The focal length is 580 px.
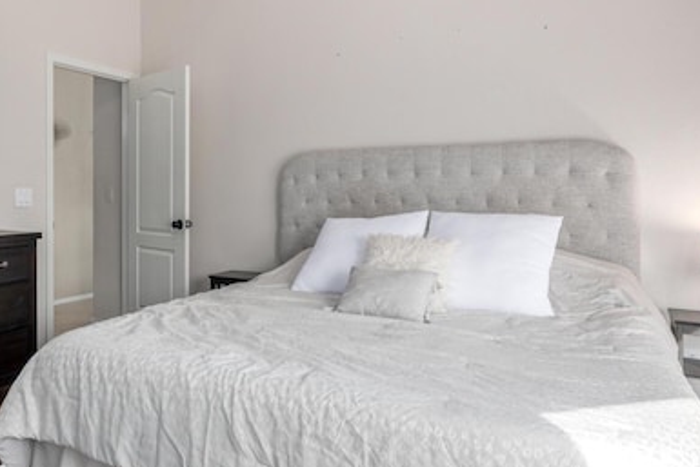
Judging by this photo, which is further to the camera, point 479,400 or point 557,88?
point 557,88

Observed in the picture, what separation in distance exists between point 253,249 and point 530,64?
2.05 metres

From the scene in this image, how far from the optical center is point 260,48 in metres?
3.83

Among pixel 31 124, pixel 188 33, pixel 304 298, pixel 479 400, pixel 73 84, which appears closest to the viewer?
pixel 479 400

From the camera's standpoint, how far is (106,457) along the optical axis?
170 cm

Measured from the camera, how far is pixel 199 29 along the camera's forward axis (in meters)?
4.04

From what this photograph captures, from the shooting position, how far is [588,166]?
304 cm

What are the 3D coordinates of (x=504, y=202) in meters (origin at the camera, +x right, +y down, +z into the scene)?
(0.79, -0.17, 3.19)

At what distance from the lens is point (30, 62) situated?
340 centimetres

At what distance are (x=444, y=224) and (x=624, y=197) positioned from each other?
0.85 m

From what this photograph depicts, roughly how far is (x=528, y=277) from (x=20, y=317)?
103 inches

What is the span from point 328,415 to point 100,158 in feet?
12.3

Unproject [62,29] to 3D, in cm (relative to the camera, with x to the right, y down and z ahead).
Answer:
(-194, -138, 362)

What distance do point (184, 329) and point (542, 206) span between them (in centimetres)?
195

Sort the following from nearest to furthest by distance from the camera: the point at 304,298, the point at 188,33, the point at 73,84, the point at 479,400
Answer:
the point at 479,400 < the point at 304,298 < the point at 188,33 < the point at 73,84

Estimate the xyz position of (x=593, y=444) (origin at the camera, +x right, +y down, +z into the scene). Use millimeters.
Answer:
(472, 416, 1274)

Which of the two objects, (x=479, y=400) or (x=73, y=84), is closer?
(x=479, y=400)

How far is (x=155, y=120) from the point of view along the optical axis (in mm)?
3899

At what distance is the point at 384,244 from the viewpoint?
276 centimetres

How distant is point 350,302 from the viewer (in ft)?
8.07

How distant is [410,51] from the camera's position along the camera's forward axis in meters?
3.43

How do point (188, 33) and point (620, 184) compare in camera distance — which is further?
point (188, 33)

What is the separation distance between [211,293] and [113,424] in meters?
1.17
